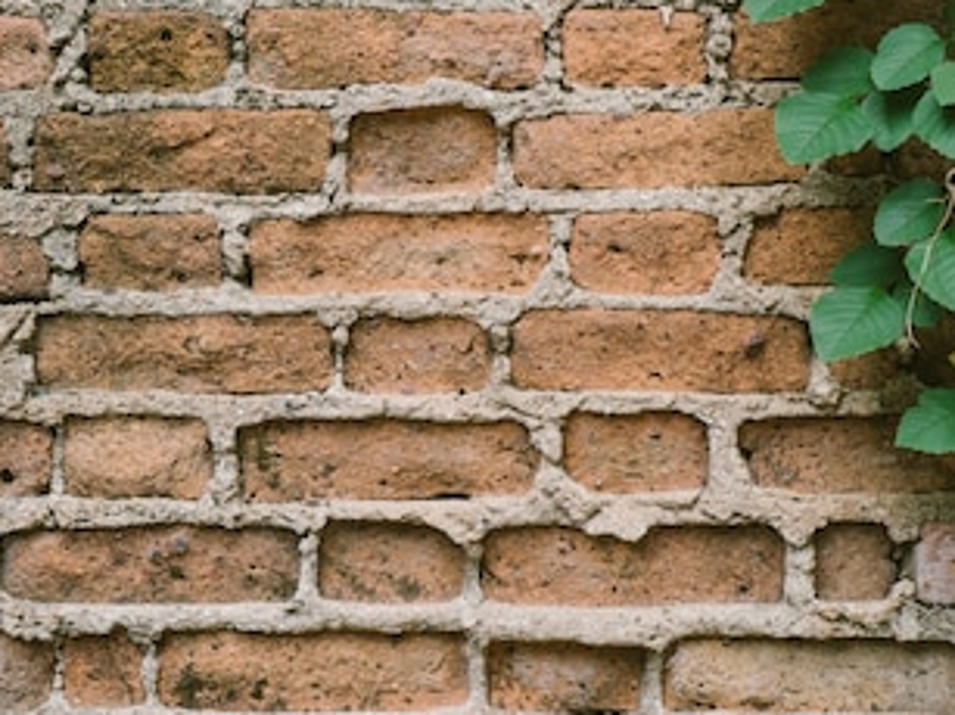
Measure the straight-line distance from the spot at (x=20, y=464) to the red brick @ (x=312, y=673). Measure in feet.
0.9 ft
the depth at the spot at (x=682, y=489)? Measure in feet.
4.8 ft
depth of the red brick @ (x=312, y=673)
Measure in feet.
4.9 ft
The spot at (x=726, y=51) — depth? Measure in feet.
4.8 ft
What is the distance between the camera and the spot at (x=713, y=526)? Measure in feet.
4.9 ft
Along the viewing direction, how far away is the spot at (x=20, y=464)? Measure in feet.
4.9 ft
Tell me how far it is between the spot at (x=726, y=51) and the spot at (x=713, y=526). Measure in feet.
1.1 ft
